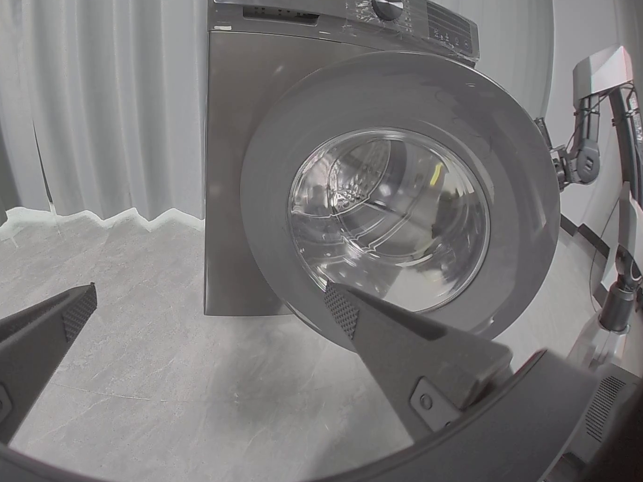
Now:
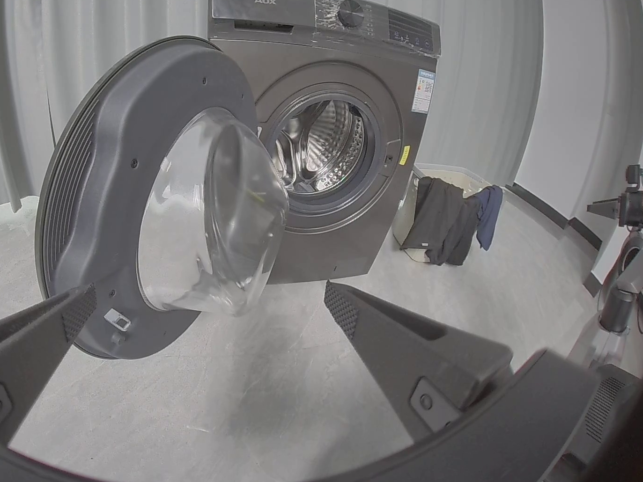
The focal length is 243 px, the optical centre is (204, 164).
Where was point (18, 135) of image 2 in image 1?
[1, 144]
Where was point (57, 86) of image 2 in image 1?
[40, 89]
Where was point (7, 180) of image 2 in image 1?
out of view
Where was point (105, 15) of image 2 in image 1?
[91, 9]
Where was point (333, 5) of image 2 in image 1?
out of view
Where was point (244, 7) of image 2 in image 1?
out of view
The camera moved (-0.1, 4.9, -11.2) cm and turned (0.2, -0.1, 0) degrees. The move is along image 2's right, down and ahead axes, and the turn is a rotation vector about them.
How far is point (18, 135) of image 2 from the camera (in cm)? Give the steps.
In image 1: (1, 144)
Lens distortion: too large to triangulate
Estimated depth ≈ 98.1 cm
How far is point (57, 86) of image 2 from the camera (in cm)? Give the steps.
In image 1: (40, 89)
Lens distortion: too large to triangulate
Estimated depth ≈ 92.1 cm
